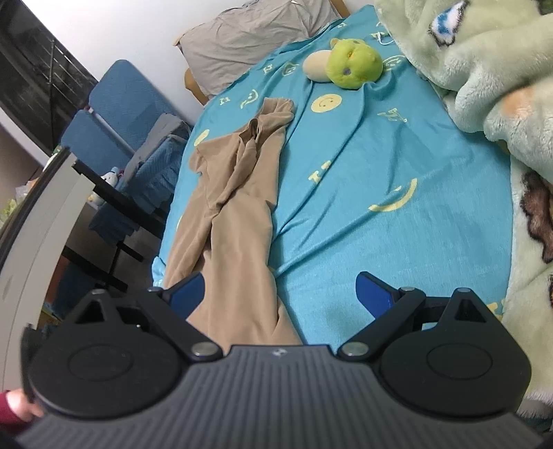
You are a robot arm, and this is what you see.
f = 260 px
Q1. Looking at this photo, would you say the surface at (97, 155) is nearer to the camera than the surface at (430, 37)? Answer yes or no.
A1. No.

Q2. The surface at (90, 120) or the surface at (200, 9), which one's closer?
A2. The surface at (200, 9).

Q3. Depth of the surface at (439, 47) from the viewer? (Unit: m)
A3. 0.212 m.

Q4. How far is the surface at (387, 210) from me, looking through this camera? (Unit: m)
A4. 0.265 m.

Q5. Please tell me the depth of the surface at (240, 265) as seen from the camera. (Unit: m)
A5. 0.298 m.

